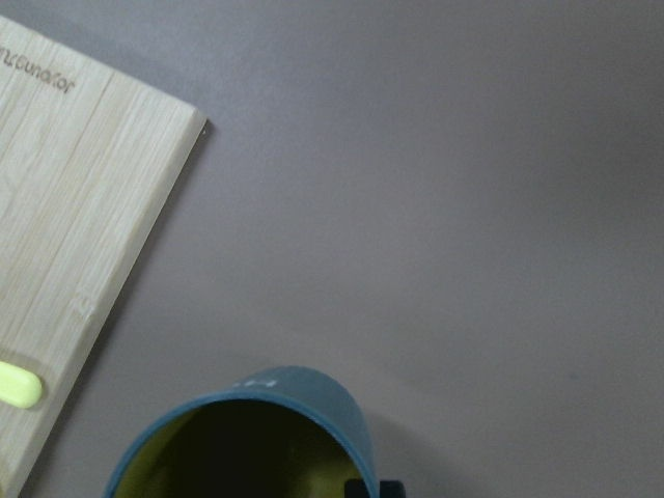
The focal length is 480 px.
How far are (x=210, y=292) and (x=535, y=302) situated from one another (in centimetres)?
19.8

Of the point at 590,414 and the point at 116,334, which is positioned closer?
the point at 590,414

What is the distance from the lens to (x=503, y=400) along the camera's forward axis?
0.914ft

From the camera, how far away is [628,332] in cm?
27.3

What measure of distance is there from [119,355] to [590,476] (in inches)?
11.48

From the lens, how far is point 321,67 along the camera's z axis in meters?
0.31

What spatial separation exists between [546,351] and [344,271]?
4.96 inches

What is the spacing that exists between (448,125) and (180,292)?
19.9cm

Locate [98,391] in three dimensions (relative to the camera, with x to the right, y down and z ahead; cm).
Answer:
(-15.2, 9.3, 30.9)

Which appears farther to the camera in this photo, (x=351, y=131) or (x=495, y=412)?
(x=351, y=131)

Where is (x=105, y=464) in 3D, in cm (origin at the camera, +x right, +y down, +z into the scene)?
(-14.5, 13.8, 30.4)

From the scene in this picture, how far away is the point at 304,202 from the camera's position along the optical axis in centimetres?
30.2

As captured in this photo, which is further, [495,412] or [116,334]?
[116,334]

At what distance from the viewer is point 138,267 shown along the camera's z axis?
313 mm

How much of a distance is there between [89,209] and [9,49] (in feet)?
0.41

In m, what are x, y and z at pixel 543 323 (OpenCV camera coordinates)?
(0.122, 0.044, 0.279)

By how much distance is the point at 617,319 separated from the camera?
274 mm

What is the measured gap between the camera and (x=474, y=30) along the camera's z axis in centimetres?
29.8

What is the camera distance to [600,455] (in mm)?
269

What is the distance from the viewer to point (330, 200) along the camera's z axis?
0.30 m

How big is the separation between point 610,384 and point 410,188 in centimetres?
16.0
